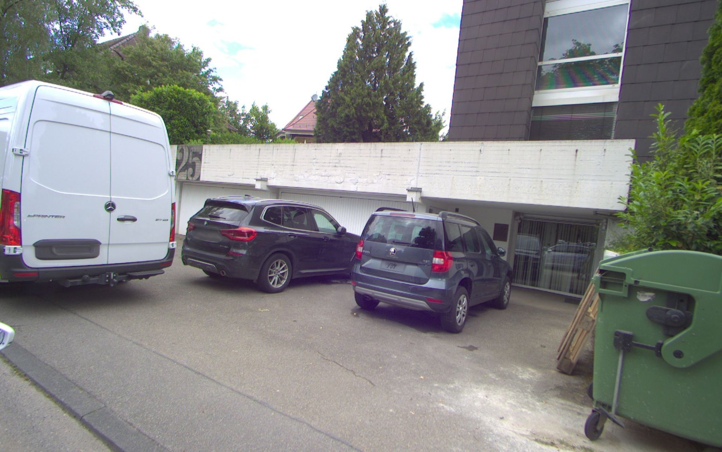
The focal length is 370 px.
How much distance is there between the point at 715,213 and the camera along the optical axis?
11.3 ft

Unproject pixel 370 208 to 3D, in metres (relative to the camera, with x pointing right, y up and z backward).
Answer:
(0.23, 0.76, -10.75)

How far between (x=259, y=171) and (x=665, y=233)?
10907 millimetres

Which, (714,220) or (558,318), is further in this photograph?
(558,318)

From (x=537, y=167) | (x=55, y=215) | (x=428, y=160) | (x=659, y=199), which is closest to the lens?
(x=659, y=199)

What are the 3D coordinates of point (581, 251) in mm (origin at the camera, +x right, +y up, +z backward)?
(5931, -408, -10044)

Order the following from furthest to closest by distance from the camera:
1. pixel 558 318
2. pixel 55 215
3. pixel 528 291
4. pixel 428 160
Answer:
pixel 528 291
pixel 428 160
pixel 558 318
pixel 55 215

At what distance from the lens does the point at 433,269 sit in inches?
200

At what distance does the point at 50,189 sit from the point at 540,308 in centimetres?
849

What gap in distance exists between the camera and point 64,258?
436 cm

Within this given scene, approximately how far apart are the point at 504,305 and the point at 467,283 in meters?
2.19

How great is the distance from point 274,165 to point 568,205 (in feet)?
27.4

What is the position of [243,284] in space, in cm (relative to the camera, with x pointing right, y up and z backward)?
(-233, -90, -725)

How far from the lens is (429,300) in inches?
196

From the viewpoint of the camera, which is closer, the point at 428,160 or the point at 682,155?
the point at 682,155

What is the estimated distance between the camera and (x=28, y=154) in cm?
404

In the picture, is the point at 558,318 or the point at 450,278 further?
the point at 558,318

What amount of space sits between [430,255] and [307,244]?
115 inches

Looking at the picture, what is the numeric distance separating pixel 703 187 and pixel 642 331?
86.4 inches

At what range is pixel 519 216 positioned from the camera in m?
10.6

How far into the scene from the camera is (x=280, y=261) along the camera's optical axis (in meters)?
6.72

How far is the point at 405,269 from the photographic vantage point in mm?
5155

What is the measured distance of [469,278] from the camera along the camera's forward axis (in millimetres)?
5510
